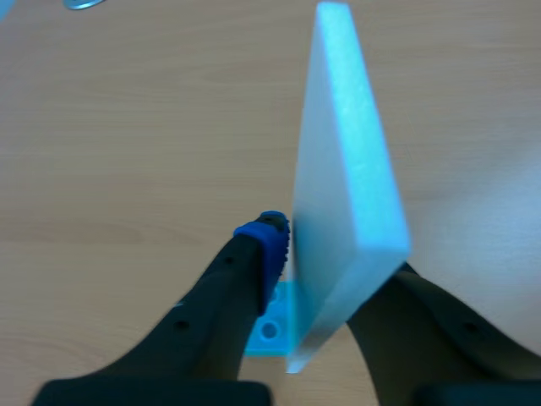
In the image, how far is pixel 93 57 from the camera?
32.1 centimetres

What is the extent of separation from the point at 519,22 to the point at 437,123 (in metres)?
0.112

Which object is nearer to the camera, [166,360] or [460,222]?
[166,360]

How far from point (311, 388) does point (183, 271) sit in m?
0.097

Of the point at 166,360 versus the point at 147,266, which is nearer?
the point at 166,360

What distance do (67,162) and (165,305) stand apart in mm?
154

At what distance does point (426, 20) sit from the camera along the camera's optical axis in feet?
0.847

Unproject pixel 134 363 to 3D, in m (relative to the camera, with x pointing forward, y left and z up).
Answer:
(0.071, 0.030, -0.033)

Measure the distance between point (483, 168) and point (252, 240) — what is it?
15.4 cm

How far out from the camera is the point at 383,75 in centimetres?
24.0

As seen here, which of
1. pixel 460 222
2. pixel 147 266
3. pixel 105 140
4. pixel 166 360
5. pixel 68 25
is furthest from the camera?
pixel 68 25

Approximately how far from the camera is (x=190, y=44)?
299mm

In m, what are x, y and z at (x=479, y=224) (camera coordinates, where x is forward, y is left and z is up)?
(0.182, -0.114, -0.008)

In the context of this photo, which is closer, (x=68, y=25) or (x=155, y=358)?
(x=155, y=358)

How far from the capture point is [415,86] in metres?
0.231

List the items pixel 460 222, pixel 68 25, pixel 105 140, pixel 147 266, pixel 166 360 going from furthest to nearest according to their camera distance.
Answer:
1. pixel 68 25
2. pixel 105 140
3. pixel 147 266
4. pixel 460 222
5. pixel 166 360

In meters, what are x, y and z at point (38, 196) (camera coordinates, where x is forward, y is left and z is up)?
(0.253, 0.181, 0.010)

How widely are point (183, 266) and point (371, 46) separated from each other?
0.706 ft

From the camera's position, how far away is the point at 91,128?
27.5 centimetres

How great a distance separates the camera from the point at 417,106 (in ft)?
0.735

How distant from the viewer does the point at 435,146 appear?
0.208 meters

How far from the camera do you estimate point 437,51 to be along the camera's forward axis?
24.2 cm

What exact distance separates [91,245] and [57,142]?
0.369ft
